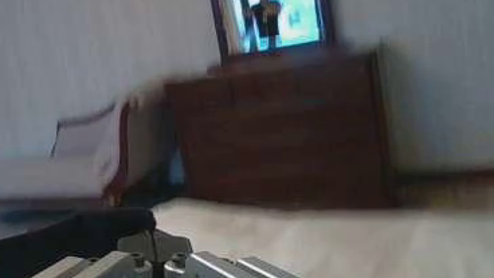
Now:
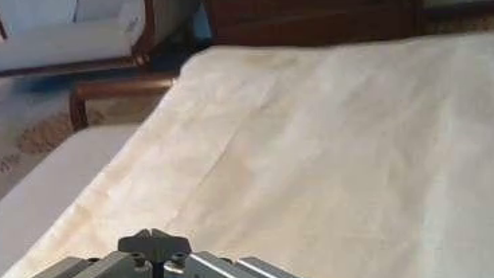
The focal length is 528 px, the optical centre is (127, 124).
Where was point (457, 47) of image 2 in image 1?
[417, 232]
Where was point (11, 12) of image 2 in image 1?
out of view
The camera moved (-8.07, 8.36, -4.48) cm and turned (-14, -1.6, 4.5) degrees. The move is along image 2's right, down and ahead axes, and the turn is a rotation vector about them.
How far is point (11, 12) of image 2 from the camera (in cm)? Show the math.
Same point in image 1: out of view, so can't triangulate
Depth by eye ≈ 461.2 cm
